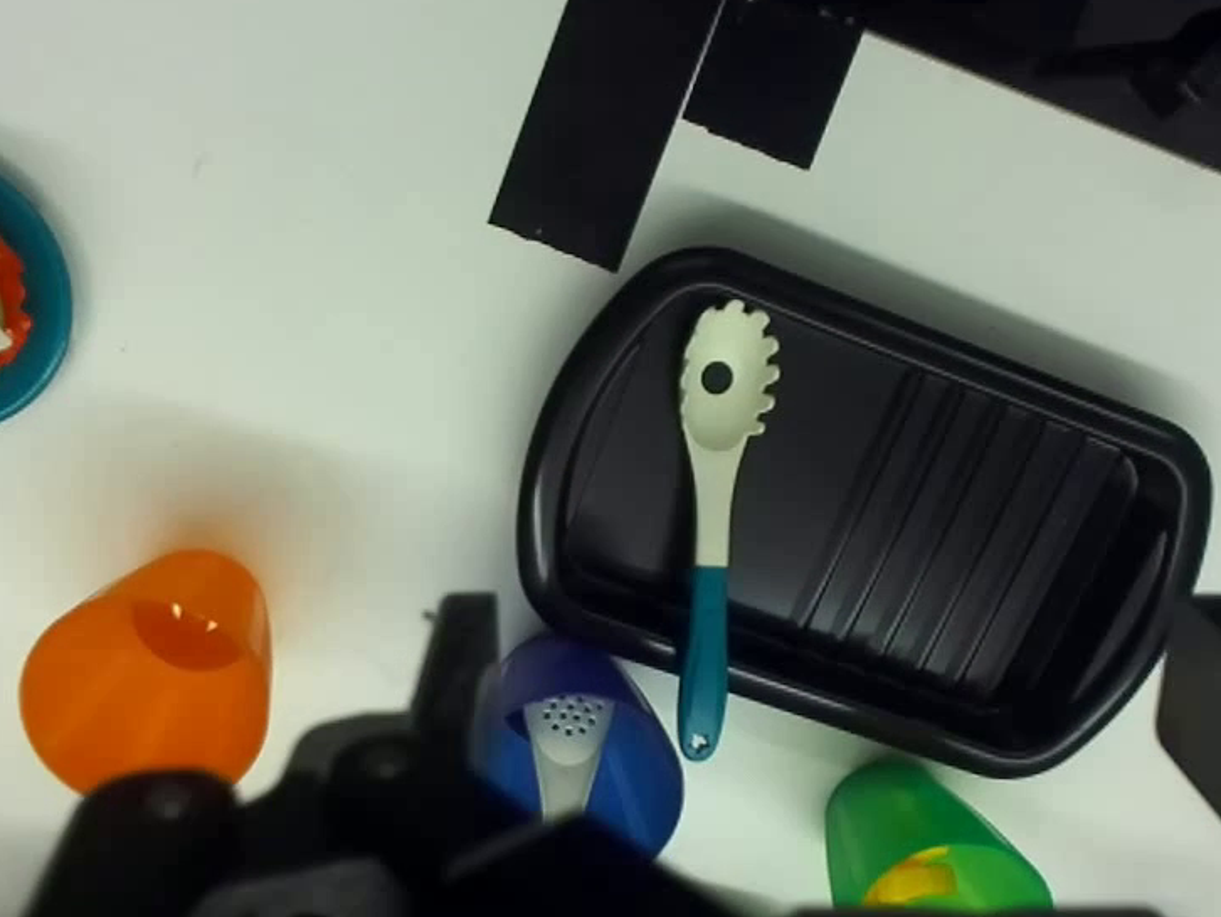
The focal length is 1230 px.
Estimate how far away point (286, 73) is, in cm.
42.3
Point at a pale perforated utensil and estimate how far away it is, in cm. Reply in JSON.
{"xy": [569, 736], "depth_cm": 42.6}
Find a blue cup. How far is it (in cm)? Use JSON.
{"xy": [634, 771], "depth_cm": 42.9}
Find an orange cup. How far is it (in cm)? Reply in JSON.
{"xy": [128, 692], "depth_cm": 45.1}
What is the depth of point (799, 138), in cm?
44.0
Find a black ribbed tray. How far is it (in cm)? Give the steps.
Position in the image: (937, 527)
Edge pixels: (784, 707), (932, 332)
Apparent size = √((932 - 784)² + (707 - 332)²) = 403 px
Physical size ≈ 15.0 cm
Distance = focal length · physical size / apparent size = 1230 · 15.0 / 403 = 45.8 cm
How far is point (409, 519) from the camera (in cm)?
47.0
